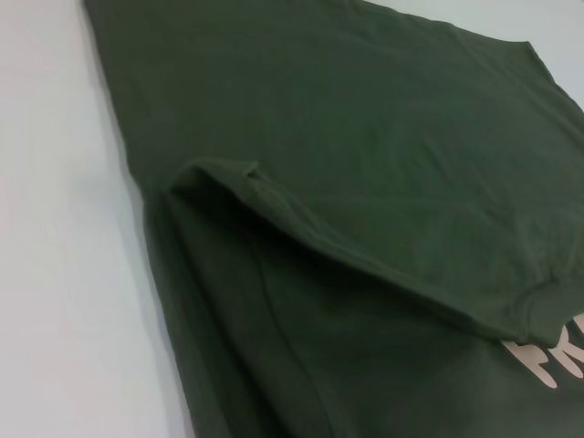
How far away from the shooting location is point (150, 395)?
204mm

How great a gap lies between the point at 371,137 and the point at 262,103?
0.266 ft

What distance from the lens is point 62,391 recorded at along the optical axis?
0.630 feet

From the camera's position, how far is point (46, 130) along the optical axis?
26.2cm

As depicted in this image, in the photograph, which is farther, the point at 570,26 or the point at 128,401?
the point at 570,26

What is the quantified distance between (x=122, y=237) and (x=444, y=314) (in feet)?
0.544

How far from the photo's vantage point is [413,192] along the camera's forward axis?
358mm

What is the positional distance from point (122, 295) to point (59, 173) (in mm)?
67

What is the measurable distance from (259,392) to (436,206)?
0.623 feet

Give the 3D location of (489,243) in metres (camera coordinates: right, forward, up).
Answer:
(0.129, 0.353, -0.014)

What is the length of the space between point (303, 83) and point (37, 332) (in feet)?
0.825

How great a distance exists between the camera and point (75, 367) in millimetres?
199

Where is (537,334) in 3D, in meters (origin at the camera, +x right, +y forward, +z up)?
(0.141, 0.315, -0.063)

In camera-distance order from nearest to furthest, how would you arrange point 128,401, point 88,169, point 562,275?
1. point 128,401
2. point 88,169
3. point 562,275

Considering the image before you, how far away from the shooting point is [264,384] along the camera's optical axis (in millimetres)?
220

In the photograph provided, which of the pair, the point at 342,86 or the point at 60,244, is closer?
the point at 60,244

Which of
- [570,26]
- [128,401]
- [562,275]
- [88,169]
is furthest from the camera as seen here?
[570,26]

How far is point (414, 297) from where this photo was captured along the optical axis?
0.286 metres

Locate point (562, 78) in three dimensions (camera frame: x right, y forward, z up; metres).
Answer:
(0.310, 0.630, 0.162)

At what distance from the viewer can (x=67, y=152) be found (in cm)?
26.0

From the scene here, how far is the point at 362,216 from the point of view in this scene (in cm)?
31.7

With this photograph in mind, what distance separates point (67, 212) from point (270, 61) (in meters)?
0.200

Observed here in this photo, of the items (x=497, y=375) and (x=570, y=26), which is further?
(x=570, y=26)
